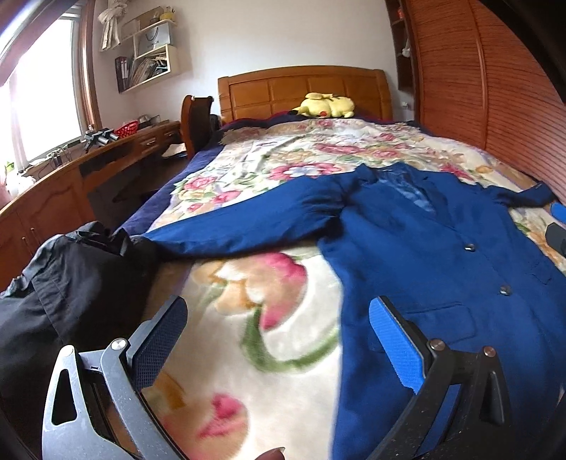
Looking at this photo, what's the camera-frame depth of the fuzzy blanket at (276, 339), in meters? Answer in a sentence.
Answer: From the lens, the fuzzy blanket at (276, 339) is about 0.191 m away.
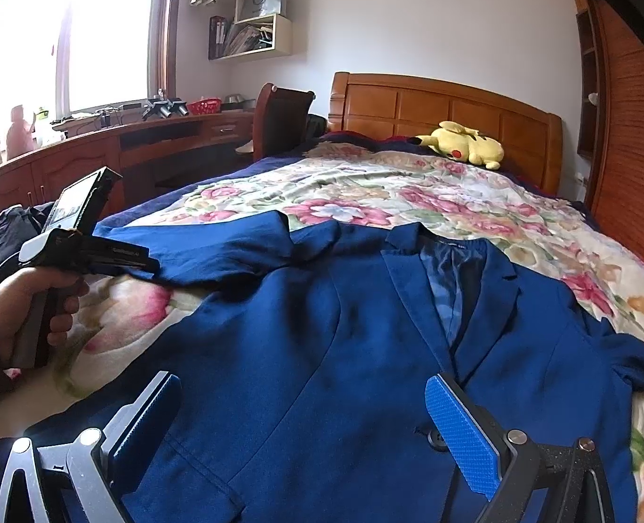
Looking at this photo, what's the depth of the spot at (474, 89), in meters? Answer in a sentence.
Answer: From the lens, the spot at (474, 89) is about 1.335 m away.
